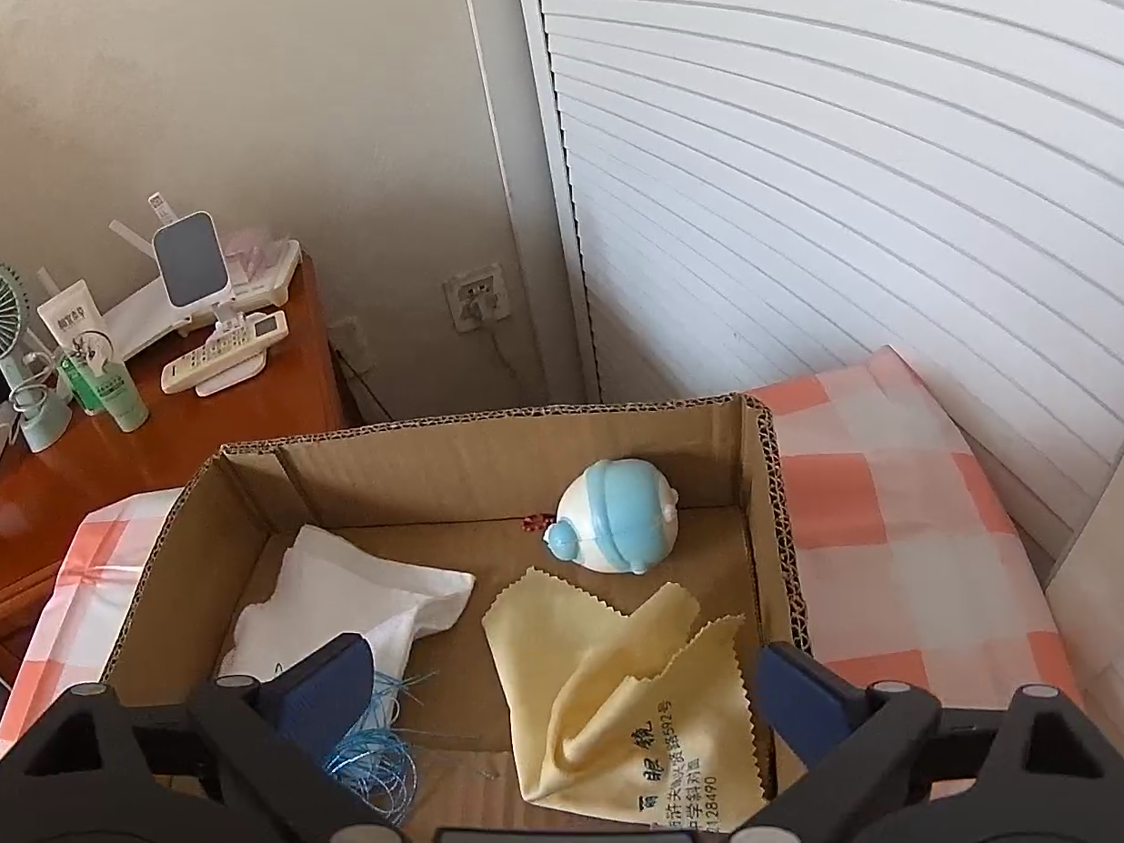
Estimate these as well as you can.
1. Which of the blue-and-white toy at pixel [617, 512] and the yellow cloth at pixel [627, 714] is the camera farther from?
the blue-and-white toy
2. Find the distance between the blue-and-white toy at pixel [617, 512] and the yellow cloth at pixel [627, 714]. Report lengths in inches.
3.2 inches
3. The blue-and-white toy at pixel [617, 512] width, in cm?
4.8 centimetres
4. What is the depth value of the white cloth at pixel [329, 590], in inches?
11.3 inches
